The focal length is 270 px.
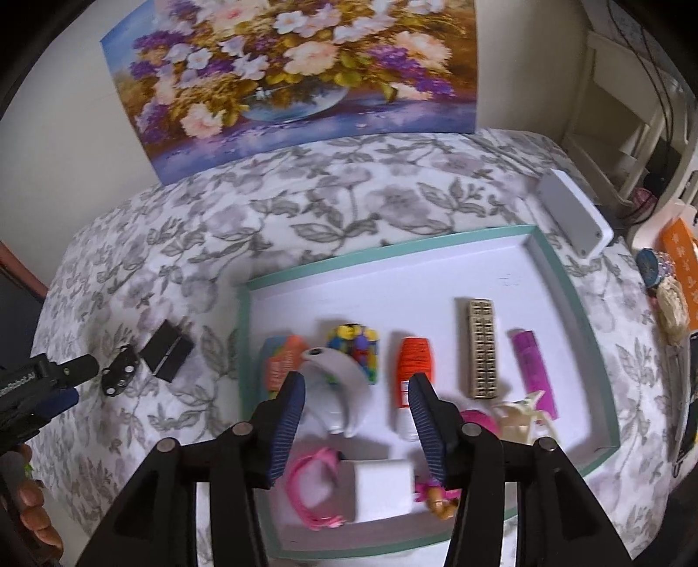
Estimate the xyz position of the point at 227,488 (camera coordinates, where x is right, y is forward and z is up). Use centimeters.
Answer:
(-3.2, 5.1, -4.5)

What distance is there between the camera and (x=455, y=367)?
0.643 feet

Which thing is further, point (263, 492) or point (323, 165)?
point (323, 165)

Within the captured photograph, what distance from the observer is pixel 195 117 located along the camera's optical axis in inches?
11.77

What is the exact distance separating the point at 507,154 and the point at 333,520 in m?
0.473

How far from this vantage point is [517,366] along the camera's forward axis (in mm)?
187

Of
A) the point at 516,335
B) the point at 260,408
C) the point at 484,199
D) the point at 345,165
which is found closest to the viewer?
the point at 260,408

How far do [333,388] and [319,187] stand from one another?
24.2 cm

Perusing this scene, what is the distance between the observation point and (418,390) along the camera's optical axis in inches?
4.03

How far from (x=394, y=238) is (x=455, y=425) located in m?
0.209

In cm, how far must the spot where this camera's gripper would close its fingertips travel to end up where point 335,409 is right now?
5.5

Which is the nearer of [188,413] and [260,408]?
[260,408]

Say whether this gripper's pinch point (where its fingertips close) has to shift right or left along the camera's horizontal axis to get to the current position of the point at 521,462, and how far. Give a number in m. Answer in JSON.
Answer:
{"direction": "right", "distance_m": 0.052}

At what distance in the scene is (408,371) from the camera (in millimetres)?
180

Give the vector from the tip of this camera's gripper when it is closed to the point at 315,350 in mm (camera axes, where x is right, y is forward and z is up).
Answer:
(-27, 48, 7)

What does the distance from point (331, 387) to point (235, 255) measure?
19.0 cm

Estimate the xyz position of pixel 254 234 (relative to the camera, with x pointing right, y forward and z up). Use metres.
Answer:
(-0.114, 0.288, 0.084)

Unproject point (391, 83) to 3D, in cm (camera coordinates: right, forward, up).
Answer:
(5.4, 28.0, 31.8)

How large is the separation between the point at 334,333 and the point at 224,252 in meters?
0.187

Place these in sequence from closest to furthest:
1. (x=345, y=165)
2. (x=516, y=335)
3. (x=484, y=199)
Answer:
(x=516, y=335) → (x=484, y=199) → (x=345, y=165)

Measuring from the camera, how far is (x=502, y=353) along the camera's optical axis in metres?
0.194

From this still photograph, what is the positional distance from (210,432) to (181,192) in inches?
15.63

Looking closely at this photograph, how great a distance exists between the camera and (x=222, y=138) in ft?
1.122

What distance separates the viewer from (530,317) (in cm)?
20.3

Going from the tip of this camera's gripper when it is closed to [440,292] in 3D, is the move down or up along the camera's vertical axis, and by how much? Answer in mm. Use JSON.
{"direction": "up", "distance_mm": 50}

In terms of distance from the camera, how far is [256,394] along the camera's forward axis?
194 mm

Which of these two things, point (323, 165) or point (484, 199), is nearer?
point (484, 199)
